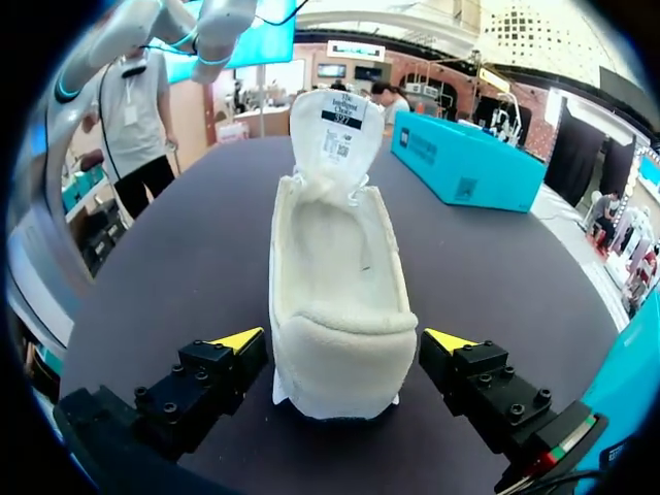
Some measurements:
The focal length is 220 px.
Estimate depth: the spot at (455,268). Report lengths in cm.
That's 24.8 cm.
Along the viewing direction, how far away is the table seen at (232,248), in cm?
Around 25.2 cm.
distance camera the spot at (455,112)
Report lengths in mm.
It's roughly 4516 mm from the lens.
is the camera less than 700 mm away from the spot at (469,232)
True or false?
true
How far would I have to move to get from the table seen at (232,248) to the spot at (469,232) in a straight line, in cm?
~35.4 cm
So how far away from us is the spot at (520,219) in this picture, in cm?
The spot at (520,219) sits about 37.8 cm away.
